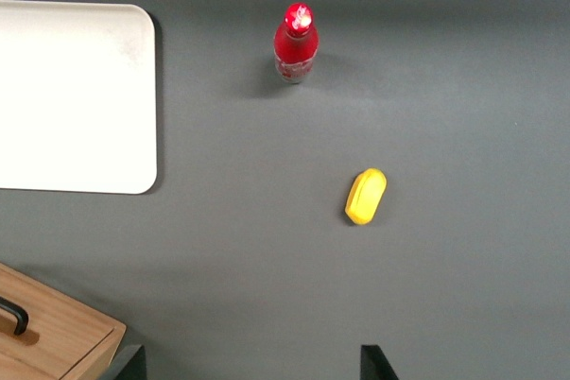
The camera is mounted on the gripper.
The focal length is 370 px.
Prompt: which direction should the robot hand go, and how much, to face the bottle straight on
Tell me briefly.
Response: 33 mm right and 216 mm up in the gripper frame.

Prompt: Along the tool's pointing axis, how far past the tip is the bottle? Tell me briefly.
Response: Close to 241 mm.

